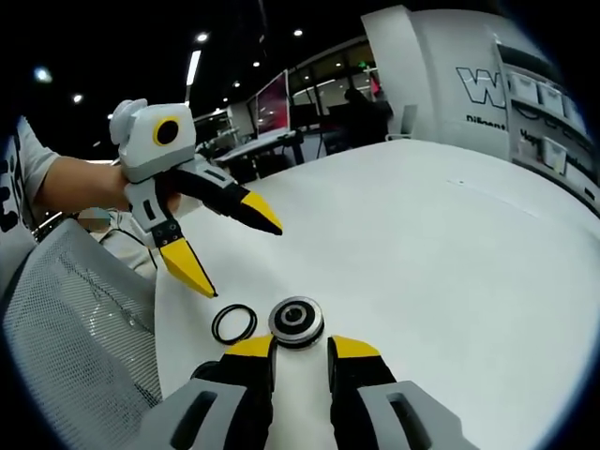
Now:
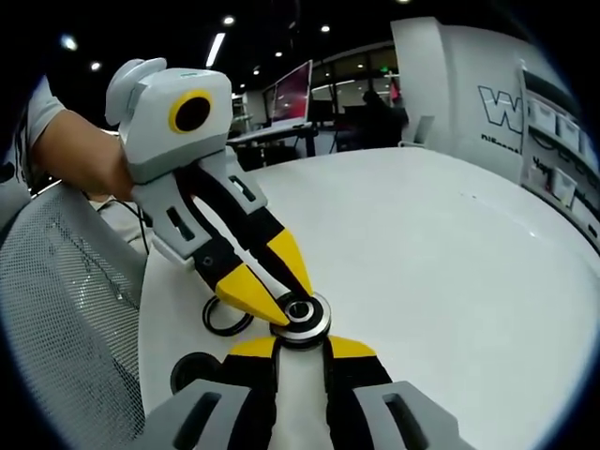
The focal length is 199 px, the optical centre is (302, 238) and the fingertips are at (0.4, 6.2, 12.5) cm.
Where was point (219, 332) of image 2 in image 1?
[228, 342]
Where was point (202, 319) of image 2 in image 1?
[212, 332]
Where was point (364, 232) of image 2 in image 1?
[354, 234]
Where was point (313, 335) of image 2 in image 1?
[306, 336]
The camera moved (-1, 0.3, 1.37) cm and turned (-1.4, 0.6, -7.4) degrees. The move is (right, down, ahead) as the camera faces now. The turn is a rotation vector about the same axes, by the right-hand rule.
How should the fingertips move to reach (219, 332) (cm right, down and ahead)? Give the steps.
Same point in image 1: (228, 342)
Lens distortion: too large to triangulate
Estimated depth ≈ 13.2 cm
Right of the camera ≈ -6.3 cm
Down from the camera ≈ 7.3 cm
From the fingertips = (right, down, depth) - fingertips = (-6.3, 7.3, 13.2) - (0.4, 6.2, 12.5) = (-6.7, 1.1, 0.7) cm
Between the fingers? no
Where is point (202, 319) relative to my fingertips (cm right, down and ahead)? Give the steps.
Same point in image 1: (212, 332)
Lens distortion: too large to triangulate
Estimated depth ≈ 14.2 cm
Right of the camera ≈ -8.3 cm
Down from the camera ≈ 6.8 cm
From the fingertips = (right, down, depth) - fingertips = (-8.3, 6.8, 14.2) - (0.4, 6.2, 12.5) = (-8.7, 0.6, 1.7) cm
Between the fingers? no
